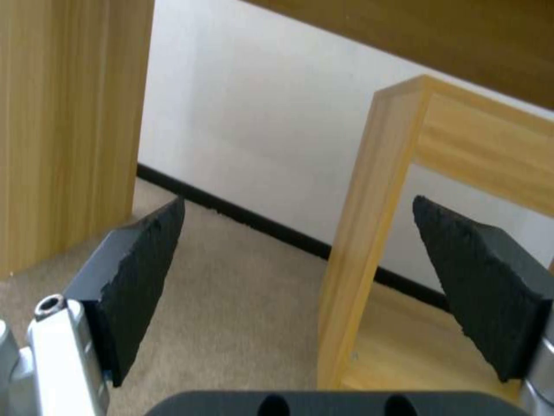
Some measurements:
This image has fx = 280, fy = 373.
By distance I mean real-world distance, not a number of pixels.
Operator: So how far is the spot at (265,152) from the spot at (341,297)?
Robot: approx. 64.6 centimetres
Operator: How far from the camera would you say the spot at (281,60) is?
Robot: approx. 105.2 centimetres
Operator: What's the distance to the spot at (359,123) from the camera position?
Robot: approx. 104.6 centimetres
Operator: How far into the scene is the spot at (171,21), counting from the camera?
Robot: approx. 109.9 centimetres
